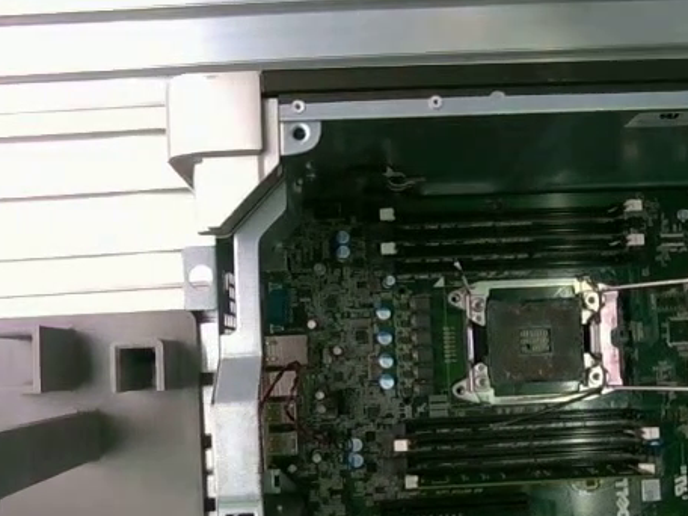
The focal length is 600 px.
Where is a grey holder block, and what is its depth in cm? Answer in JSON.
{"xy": [55, 346], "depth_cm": 35.2}
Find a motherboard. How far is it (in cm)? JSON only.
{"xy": [513, 379], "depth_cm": 36.2}
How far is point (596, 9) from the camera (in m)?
0.389
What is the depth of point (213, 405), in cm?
21.1
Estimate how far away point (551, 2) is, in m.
0.389
